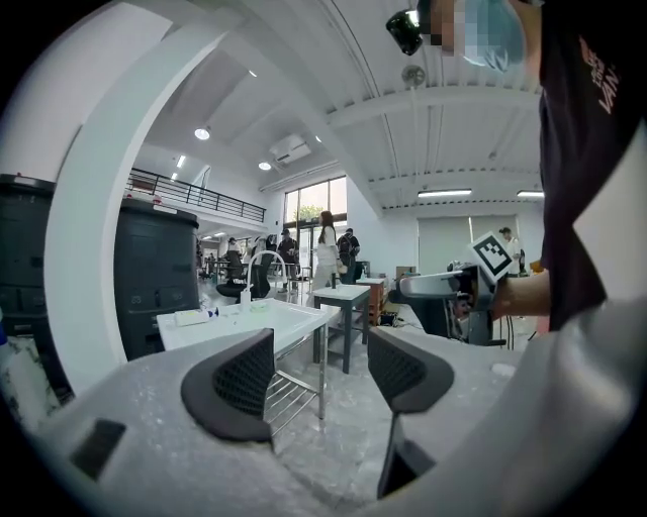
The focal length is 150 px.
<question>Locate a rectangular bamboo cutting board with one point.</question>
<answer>I don't see the rectangular bamboo cutting board anywhere in the frame.</answer>
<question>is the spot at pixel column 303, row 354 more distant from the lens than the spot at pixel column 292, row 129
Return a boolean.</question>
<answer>false</answer>
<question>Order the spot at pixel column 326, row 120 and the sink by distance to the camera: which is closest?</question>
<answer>the sink</answer>
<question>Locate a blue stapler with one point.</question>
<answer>No blue stapler in view, so I can't say.</answer>
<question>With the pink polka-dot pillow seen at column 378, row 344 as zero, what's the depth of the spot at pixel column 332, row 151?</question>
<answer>This image doesn't seem to have a pink polka-dot pillow in it.</answer>
